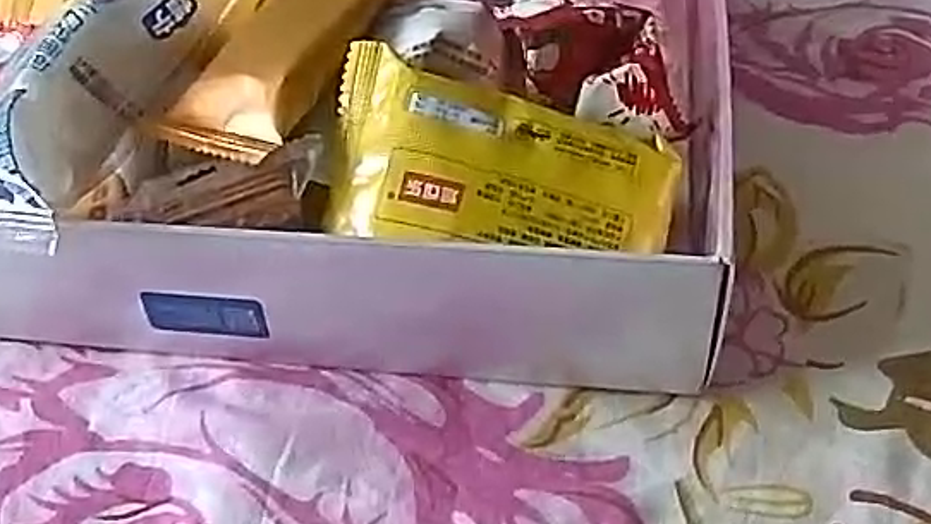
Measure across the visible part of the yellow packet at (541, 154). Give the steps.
Physical span ~ 8.9 cm
Edges: (336, 134), (685, 169)
Apparent span = sqrt((685 - 336)**2 + (169 - 134)**2) = 351 px
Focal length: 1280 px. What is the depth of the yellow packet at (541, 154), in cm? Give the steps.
Distance from the camera = focal length * physical span / apparent span = 1280 * 8.9 / 351 = 32.5 cm
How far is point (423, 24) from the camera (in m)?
0.338
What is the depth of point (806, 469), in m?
0.303
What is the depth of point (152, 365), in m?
0.331
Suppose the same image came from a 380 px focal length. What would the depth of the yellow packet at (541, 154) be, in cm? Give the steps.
Distance from the camera = focal length * physical span / apparent span = 380 * 8.9 / 351 = 9.6 cm
